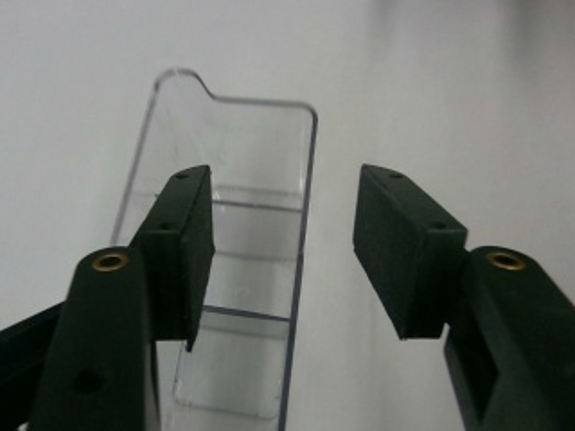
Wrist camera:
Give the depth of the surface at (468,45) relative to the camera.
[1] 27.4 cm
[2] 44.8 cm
1
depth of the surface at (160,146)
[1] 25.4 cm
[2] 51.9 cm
1
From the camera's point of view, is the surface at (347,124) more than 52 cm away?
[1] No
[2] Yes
1
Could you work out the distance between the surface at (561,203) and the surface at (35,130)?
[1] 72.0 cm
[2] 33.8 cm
2
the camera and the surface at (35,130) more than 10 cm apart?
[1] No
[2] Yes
2
